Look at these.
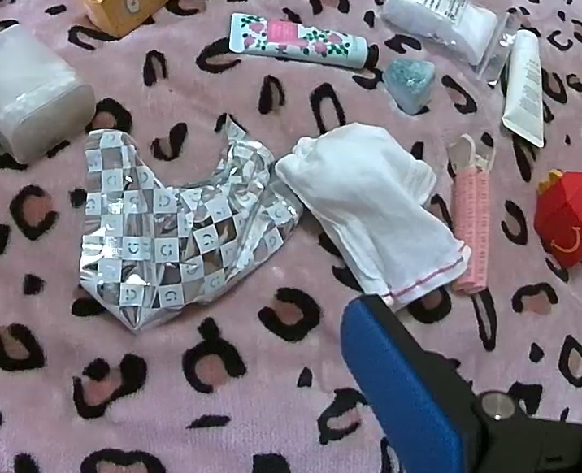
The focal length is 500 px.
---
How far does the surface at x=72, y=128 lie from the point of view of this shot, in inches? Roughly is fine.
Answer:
11 in
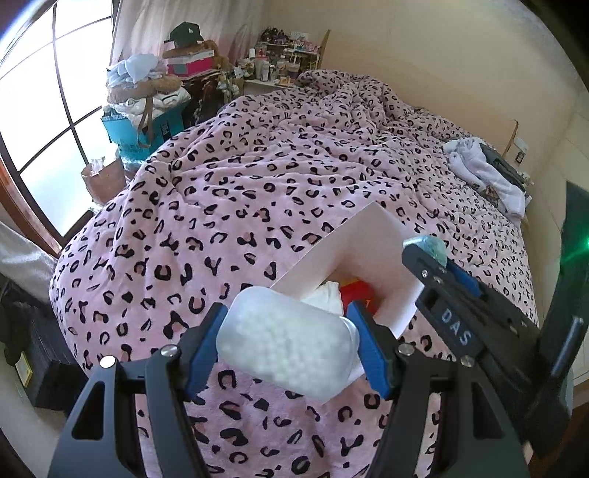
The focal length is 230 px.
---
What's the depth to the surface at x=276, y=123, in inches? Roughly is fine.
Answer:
30 in
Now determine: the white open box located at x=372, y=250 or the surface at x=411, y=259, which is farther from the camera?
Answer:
The white open box located at x=372, y=250
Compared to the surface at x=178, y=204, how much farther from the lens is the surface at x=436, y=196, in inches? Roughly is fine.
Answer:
7 in
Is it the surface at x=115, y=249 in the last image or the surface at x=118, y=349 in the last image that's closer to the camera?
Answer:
The surface at x=118, y=349 in the last image
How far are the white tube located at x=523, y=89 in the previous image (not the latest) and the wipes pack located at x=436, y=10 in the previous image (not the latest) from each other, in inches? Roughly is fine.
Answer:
4 in
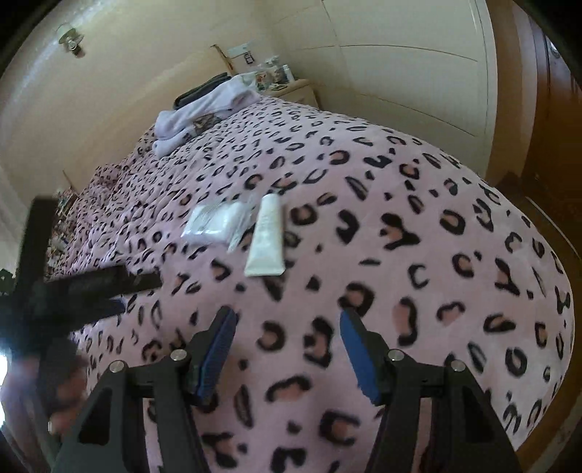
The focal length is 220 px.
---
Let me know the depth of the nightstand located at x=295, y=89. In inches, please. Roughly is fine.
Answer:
49 in
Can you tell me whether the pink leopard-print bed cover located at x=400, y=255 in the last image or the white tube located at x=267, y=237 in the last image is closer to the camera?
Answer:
The pink leopard-print bed cover
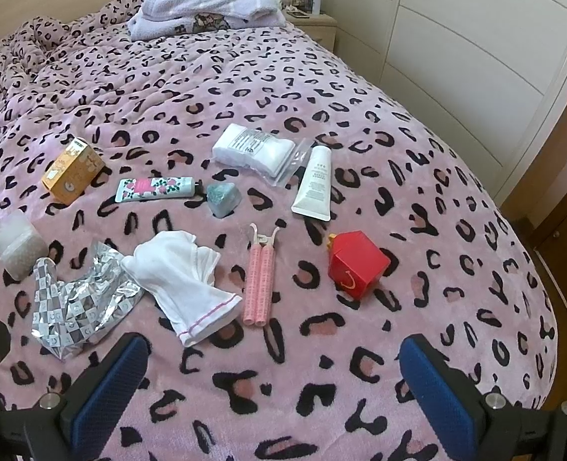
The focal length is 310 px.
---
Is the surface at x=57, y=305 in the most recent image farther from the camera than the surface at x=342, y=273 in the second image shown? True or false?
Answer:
False
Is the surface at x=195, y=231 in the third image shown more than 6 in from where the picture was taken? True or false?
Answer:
True
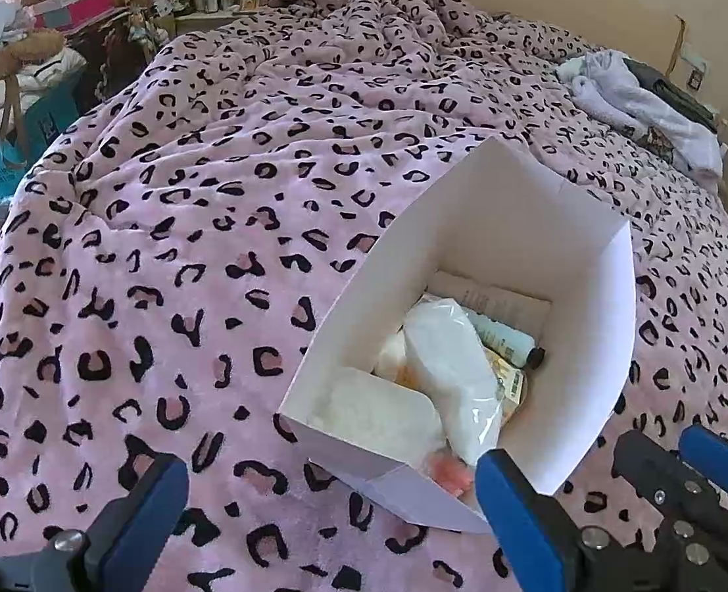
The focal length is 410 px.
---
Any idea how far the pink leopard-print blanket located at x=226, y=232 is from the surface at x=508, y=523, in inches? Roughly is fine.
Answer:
15 in
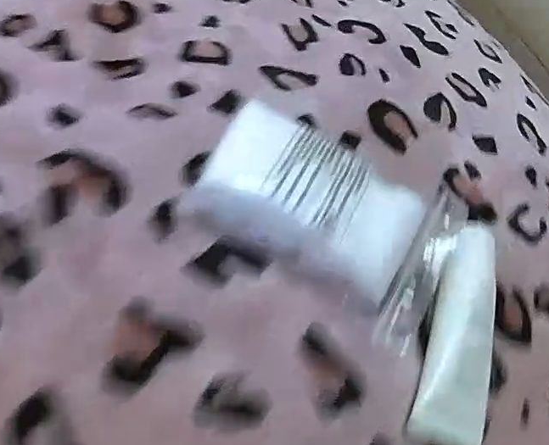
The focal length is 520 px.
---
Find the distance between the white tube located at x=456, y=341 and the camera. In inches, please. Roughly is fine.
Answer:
9 in
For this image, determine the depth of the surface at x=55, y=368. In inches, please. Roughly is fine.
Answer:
7 in
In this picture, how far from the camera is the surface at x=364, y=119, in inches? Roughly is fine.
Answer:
12 in
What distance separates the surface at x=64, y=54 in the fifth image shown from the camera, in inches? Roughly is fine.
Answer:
27 in
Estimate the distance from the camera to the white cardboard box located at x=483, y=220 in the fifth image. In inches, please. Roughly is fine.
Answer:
11 in
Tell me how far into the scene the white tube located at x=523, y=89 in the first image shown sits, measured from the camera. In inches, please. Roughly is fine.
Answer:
15 in
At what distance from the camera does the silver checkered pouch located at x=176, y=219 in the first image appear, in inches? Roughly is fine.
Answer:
10 in
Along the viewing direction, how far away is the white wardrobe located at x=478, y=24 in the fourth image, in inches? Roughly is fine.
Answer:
27 in
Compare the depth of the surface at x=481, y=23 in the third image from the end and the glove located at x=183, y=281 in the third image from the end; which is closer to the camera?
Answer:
The glove located at x=183, y=281 in the third image from the end
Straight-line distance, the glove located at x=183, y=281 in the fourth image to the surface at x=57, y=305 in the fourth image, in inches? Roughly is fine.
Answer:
5 in
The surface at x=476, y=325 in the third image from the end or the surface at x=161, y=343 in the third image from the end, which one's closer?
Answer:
The surface at x=161, y=343 in the third image from the end
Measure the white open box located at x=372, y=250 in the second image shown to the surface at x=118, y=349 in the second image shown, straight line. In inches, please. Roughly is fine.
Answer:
17 in
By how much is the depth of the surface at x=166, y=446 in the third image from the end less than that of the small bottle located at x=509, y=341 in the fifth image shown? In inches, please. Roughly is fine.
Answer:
3 in
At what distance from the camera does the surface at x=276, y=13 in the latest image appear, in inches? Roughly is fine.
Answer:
13 in
